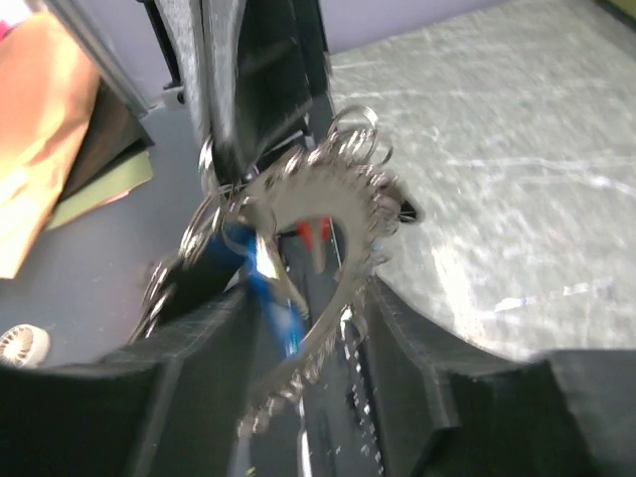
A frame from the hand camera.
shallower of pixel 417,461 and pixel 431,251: pixel 417,461
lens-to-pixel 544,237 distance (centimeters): 40.6
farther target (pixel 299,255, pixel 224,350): pixel 299,255
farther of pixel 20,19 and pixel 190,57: pixel 20,19
